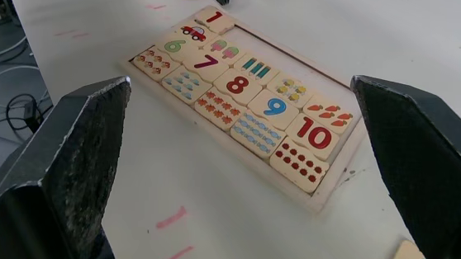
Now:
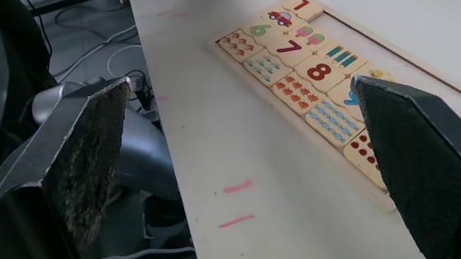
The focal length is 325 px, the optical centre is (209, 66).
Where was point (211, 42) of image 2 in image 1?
[124, 62]
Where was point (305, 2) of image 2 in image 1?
[218, 14]
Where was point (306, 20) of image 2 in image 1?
[219, 33]
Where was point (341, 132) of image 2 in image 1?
[265, 143]
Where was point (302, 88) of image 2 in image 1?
[224, 103]
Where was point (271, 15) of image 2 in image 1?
[184, 30]
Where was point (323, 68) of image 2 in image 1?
[241, 81]
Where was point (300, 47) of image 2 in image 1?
[216, 61]
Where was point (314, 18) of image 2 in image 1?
[225, 31]
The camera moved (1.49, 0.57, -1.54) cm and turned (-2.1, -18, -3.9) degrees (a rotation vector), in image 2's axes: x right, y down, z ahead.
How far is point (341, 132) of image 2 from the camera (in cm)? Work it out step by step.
In image 1: (265, 143)
Lens distortion: small
Without the rotation = (265, 143) rotated by (2.1, 18, 3.9) degrees = (373, 146)
Parallax in x = 373 - 341 = 32 px
Pixels from centre = 373 - 209 = 164 px
Depth = (focal length * move right - pixels from centre * move ahead) / parallax = (325 * 1.49 - 164 * (-1.54)) / 32 = (484.25 - (-252.56)) / 32 = 736.81 / 32 = 23.0 cm
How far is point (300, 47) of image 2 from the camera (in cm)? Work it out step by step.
In image 1: (216, 61)
Lens distortion: small
Without the rotation = (216, 61) rotated by (2.1, 18, 3.9) degrees = (323, 52)
Parallax in x = 323 - 300 = 23 px
Pixels from centre = 323 - 209 = 114 px
Depth = (focal length * move right - pixels from centre * move ahead) / parallax = (325 * 1.49 - 114 * (-1.54)) / 23 = (484.25 - (-175.56)) / 23 = 659.81 / 23 = 28.7 cm
